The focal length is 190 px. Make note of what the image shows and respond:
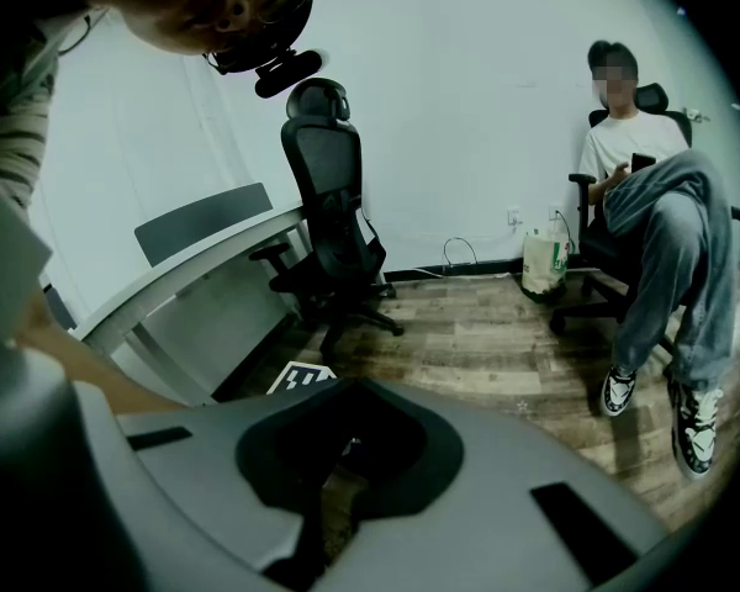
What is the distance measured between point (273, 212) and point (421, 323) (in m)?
0.850

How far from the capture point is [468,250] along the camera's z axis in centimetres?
109.5

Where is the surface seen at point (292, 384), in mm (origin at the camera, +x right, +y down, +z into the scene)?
(-96, 113, 215)

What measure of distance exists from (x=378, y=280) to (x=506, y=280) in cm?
82.5

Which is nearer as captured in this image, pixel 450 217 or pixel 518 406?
pixel 518 406

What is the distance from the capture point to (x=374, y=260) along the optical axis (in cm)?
82.3

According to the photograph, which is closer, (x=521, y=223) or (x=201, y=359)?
(x=201, y=359)

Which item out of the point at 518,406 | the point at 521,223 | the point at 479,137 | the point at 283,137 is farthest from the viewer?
the point at 521,223

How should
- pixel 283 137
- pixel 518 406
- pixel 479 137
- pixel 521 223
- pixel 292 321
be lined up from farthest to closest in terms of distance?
pixel 292 321 > pixel 521 223 > pixel 479 137 > pixel 518 406 > pixel 283 137

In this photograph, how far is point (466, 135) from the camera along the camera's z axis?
0.718 m

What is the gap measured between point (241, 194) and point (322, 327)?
97.6 cm

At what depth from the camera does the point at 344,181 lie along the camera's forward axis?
2.461 feet

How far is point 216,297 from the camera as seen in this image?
2.843ft

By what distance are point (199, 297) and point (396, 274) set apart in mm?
1263

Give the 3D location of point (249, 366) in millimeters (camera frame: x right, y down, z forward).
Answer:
(-755, 458, 1021)

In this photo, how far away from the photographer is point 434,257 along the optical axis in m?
1.196

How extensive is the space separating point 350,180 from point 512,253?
1035 millimetres

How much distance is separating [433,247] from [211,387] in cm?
158.8

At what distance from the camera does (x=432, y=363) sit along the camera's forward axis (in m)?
0.772

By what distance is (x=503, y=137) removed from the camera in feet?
2.156

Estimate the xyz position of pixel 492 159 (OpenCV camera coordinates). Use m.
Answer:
(0.651, -0.700, 0.749)

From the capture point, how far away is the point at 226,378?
88.6 cm

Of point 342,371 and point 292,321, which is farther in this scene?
point 292,321
